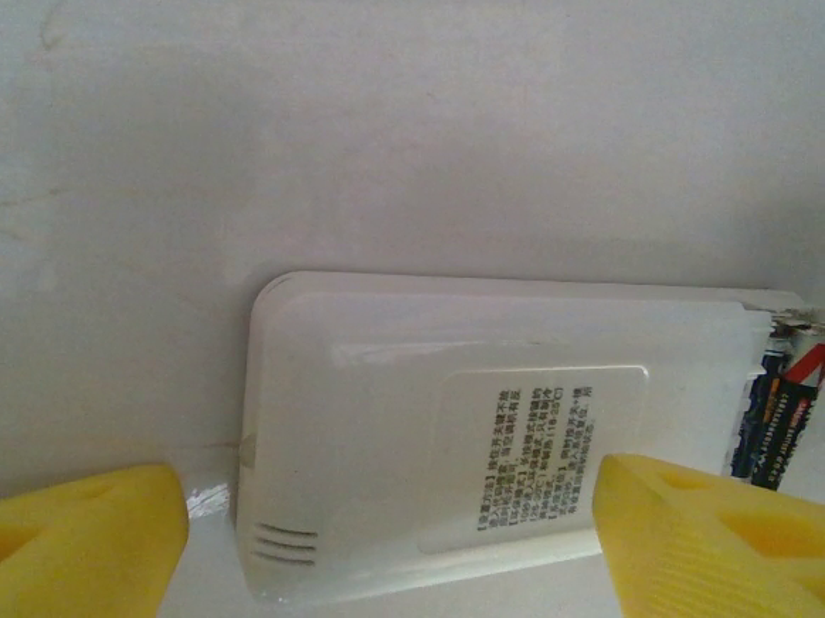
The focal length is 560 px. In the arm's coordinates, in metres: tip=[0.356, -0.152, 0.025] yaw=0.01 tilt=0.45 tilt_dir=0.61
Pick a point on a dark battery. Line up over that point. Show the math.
Dark battery: at (783, 427)
Where the gripper would land: (381, 484)
Offset right in the picture ≈ 0.086 m
Offset up in the picture ≈ -0.002 m
Picture right, in the arm's axes = (cos(yaw), sin(yaw)) = (cos(0.01), sin(0.01)) = (1.000, 0.010)
Picture up, in the arm's axes = (-sin(yaw), cos(yaw)) = (-0.010, 1.000)
Move = offset right × picture right + offset up × picture up = 0.086 × (1.000, 0.010) + (-0.002) × (-0.010, 1.000) = (0.086, -0.001) m
New position = tip + move = (0.356, -0.152) + (0.086, -0.001) = (0.442, -0.153) m
Length of the move = √(0.086² + (-0.001)²) = 0.086 m
Lined up already (within 0.02 m)? 0.086 ≥ 0.02, so no
